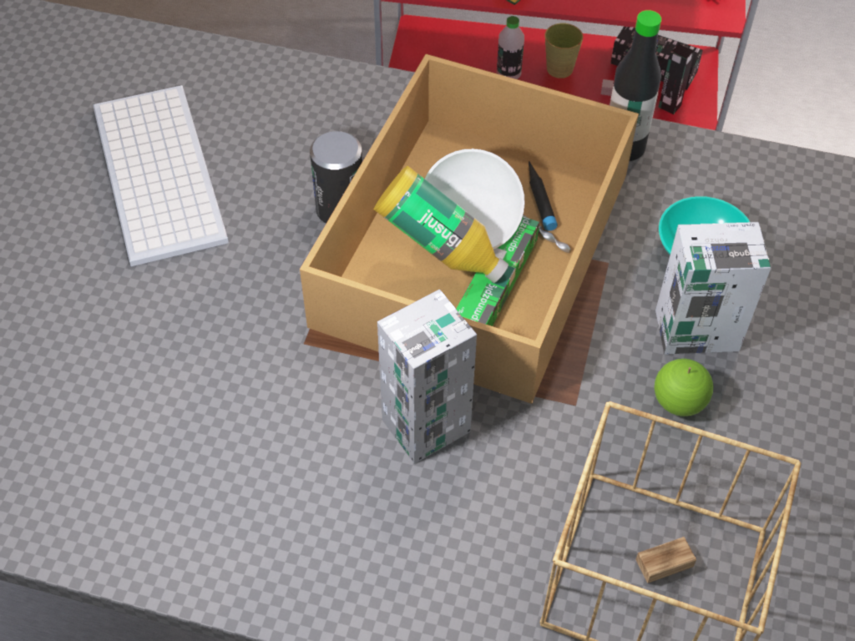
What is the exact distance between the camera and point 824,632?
1320 mm

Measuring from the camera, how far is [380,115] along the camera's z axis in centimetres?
176.7

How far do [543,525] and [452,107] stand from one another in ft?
2.067

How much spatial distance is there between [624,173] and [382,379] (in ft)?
1.639

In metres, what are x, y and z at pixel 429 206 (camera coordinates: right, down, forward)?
(0.003, -0.137, 1.479)

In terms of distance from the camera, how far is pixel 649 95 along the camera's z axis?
1.619 m

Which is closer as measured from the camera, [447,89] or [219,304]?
[219,304]

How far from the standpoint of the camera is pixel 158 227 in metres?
1.625

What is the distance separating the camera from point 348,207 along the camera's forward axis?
60.19 inches

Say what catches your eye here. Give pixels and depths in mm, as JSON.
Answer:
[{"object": "bottle", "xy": [639, 79], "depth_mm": 1598}, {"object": "bowl", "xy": [482, 190], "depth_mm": 1597}]

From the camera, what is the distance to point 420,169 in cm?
170.2

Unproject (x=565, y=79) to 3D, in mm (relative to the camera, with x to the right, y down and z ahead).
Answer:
(336, -586, 2984)

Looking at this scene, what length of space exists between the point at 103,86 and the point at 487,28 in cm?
148.7

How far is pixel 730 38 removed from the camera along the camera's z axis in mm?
3095

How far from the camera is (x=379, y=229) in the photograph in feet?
5.380

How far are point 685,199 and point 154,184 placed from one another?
0.714m

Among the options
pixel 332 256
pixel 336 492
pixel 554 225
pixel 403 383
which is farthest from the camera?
pixel 554 225

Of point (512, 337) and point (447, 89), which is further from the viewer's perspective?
point (447, 89)
